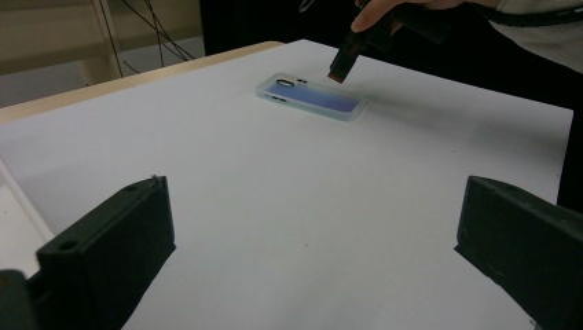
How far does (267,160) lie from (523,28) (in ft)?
0.97

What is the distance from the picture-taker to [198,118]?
1.232 ft

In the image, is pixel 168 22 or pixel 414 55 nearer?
pixel 414 55

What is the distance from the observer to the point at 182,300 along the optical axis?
18.7 centimetres

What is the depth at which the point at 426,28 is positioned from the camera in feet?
1.17

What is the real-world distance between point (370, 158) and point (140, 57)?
6.062 feet

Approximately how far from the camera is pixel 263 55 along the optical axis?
0.59 m

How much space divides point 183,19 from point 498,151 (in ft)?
6.30

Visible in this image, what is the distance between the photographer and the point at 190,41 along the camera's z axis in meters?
1.89

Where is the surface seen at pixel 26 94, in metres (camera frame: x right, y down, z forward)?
(-1.620, -0.435, 1.813)

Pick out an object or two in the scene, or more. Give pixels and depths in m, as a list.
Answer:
- case (310, 96): 0.446 m

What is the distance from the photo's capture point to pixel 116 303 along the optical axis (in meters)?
0.07

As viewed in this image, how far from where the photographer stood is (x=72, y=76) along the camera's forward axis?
1.94 meters

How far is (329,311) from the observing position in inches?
7.45

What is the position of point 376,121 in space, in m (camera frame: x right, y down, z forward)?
(0.115, -0.059, 0.403)

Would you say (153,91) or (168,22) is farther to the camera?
(168,22)

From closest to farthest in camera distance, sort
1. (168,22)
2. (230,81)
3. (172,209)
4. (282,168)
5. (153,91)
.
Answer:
(172,209), (282,168), (153,91), (230,81), (168,22)

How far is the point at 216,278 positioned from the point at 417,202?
190 mm
